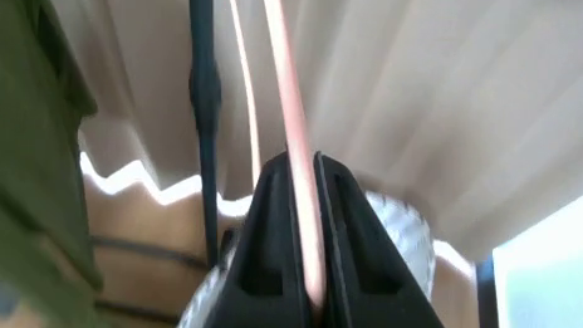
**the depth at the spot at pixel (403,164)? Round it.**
about 36 inches

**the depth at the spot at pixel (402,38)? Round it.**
about 23 inches

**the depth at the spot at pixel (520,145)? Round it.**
about 31 inches

